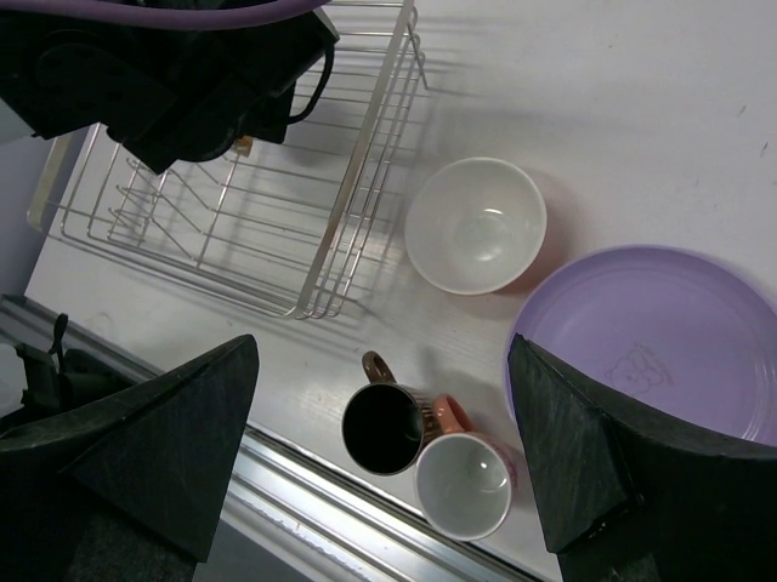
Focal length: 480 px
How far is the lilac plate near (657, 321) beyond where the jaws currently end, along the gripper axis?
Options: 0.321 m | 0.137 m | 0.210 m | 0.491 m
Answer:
0.137 m
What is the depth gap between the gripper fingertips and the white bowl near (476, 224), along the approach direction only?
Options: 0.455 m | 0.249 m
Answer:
0.249 m
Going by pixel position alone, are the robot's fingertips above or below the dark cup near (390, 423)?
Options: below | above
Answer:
above
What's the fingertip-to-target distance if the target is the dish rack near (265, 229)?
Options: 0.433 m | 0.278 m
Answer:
0.433 m
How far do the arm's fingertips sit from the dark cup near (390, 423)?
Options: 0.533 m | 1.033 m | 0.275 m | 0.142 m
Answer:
0.275 m
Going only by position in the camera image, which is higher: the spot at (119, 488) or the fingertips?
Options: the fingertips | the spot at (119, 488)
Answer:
the fingertips
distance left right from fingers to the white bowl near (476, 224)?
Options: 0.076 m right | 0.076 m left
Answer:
0.076 m right
